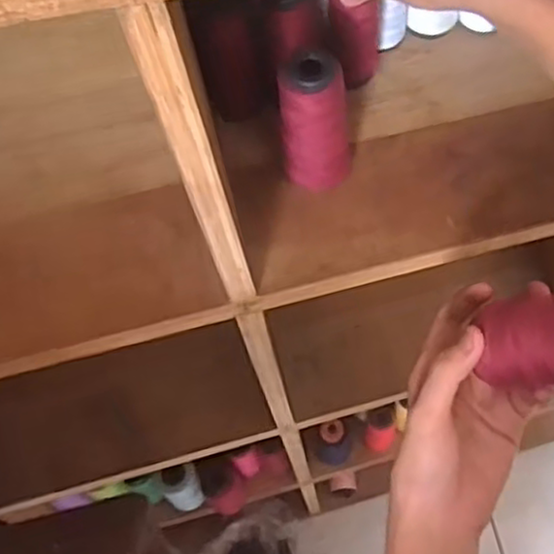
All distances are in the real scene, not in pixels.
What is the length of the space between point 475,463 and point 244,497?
66.6 centimetres

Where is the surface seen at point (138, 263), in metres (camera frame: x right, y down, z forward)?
(-0.092, -0.010, 0.504)

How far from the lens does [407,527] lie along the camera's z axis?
0.394 meters

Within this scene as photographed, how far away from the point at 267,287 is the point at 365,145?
0.131 meters

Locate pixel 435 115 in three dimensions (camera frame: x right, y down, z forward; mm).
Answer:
(121, -123, 534)

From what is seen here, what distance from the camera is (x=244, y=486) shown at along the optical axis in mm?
1019

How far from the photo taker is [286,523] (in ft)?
4.113

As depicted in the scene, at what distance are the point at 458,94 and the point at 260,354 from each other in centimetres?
25.4

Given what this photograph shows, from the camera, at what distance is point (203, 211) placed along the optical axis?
38.1 cm

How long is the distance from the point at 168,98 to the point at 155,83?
0.40 inches

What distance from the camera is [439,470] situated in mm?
388

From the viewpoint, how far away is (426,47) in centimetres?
56.4

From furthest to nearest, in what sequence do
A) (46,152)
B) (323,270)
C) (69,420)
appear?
1. (69,420)
2. (46,152)
3. (323,270)

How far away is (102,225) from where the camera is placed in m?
0.518

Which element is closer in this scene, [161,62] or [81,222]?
[161,62]

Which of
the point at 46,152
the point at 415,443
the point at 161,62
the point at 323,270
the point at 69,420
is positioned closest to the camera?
the point at 161,62

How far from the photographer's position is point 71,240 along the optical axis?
51.5cm

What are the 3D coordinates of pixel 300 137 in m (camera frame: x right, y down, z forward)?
(0.015, -0.090, 0.458)

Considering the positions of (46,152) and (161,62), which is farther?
(46,152)

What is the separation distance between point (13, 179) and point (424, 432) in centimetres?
34.8

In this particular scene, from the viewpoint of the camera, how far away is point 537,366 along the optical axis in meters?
0.347

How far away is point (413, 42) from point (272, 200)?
0.607 feet
